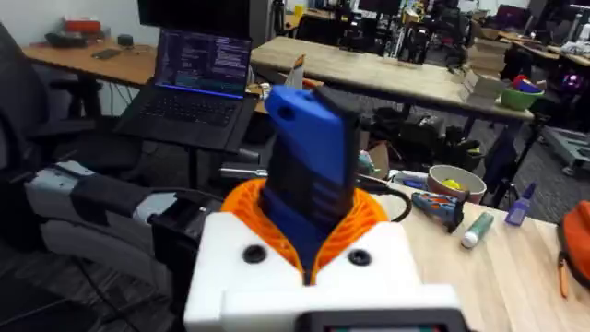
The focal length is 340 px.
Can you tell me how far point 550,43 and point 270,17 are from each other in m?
4.448

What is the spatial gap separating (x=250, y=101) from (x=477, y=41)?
1.895 meters

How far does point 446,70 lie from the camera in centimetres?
273.3

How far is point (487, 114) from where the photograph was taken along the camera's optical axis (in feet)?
6.512

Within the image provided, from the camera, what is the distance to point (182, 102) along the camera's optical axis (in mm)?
1056

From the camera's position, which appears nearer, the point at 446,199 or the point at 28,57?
the point at 446,199

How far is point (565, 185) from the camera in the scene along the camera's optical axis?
288.6cm

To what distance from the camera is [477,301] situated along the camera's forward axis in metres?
0.587

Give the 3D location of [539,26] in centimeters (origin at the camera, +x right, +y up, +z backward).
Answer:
(362.7, 203.1, -508.3)

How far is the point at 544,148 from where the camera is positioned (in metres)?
3.558

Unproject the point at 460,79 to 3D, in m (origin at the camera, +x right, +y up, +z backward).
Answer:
(1.196, 0.601, -2.500)

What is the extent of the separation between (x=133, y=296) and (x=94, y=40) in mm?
1523

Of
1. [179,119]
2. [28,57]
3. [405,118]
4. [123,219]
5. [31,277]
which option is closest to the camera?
[123,219]

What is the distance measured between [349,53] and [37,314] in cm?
255.2

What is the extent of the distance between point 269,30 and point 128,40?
50.68 inches

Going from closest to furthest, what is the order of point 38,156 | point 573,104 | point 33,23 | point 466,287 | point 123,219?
point 123,219 → point 466,287 → point 38,156 → point 33,23 → point 573,104

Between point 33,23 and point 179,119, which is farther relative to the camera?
point 33,23

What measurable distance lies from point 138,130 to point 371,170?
69.0cm

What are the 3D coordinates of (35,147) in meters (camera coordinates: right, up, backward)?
(-1.069, 0.056, -1.367)

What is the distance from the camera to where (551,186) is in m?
2.836

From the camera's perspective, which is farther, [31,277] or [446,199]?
[31,277]

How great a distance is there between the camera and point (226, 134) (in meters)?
0.988

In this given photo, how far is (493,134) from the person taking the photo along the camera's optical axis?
354.7 centimetres
